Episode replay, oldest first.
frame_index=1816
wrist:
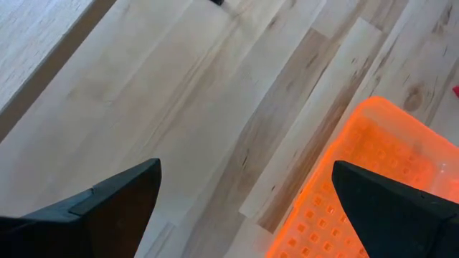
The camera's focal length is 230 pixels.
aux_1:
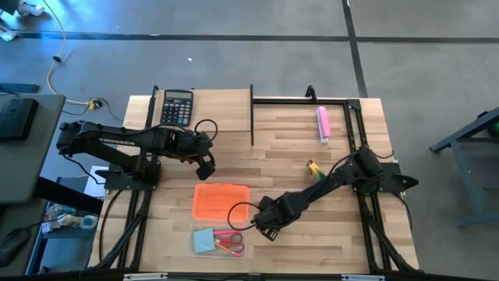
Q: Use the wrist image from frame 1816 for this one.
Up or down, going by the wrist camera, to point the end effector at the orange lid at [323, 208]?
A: down
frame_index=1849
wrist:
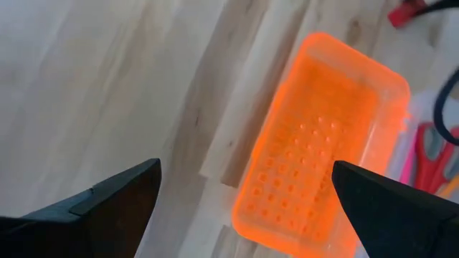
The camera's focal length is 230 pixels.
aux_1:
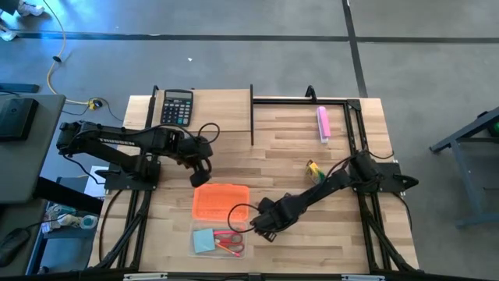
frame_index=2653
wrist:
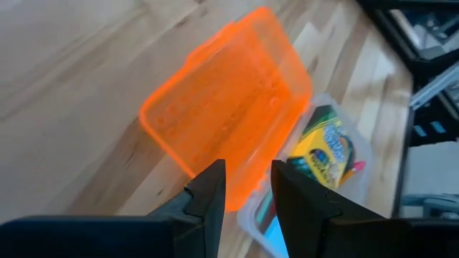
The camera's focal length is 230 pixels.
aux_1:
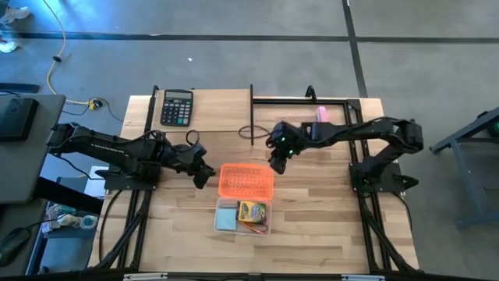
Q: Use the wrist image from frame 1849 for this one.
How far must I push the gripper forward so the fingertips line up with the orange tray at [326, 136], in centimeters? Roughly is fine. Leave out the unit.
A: 15
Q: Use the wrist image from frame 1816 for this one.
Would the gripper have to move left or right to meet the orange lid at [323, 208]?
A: right
